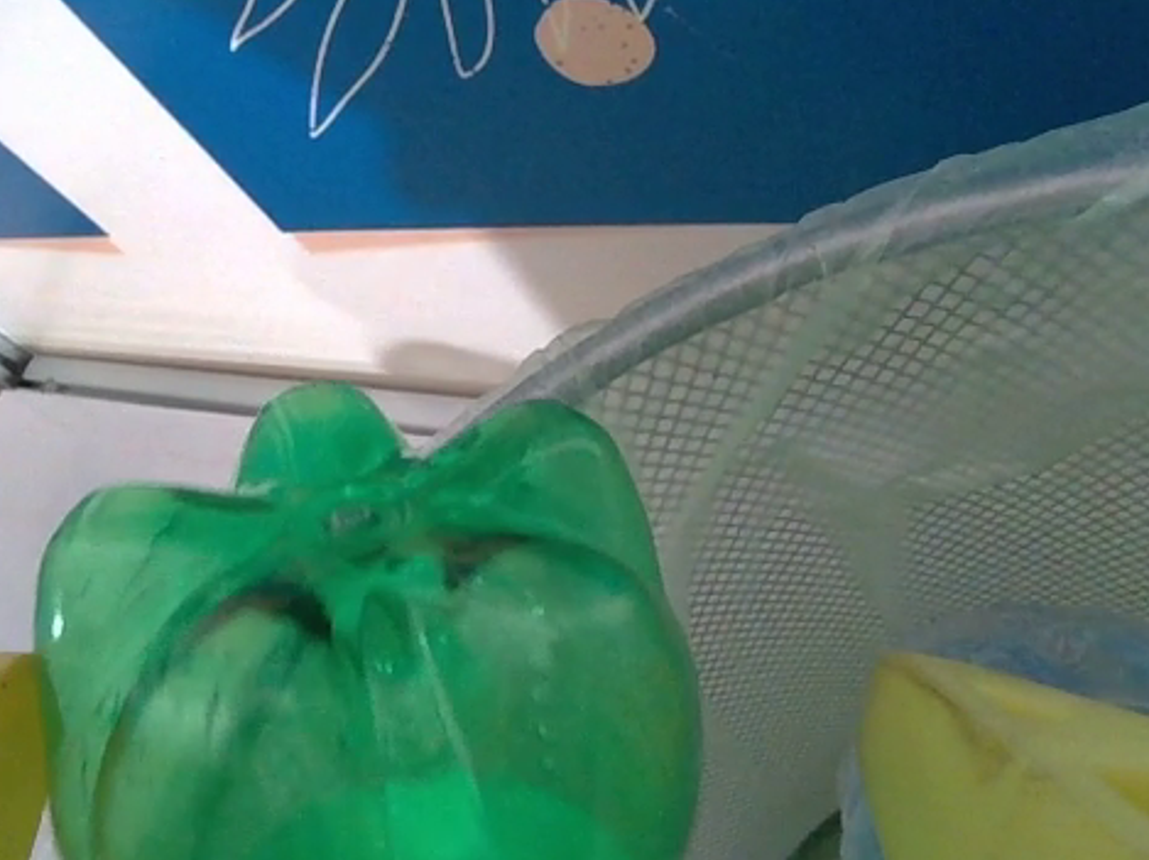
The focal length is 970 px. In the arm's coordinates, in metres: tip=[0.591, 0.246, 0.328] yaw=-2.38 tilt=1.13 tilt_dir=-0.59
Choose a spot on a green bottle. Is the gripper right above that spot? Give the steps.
Green bottle: at (368, 714)
Where the gripper would land: (462, 704)
Error right in the picture: about -0.001 m
Error up in the picture: about -0.005 m
Picture right, in the arm's axes = (cos(yaw), sin(yaw)) = (cos(-2.38), sin(-2.38)) = (-0.724, -0.690)
Picture up, in the arm's axes = (-sin(yaw), cos(yaw)) = (0.690, -0.724)
Move = error right * picture right + error up * picture up = -0.001 * (-0.724, -0.690) + (-0.005) * (0.690, -0.724) = (-0.003, 0.004) m
New position = tip + move = (0.591, 0.246) + (-0.003, 0.004) = (0.588, 0.250) m
Distance to move = sqrt((-0.003)^2 + 0.004^2) = 0.005 m
Lined up (within 0.02 m)? 0.005 < 0.02, so yes
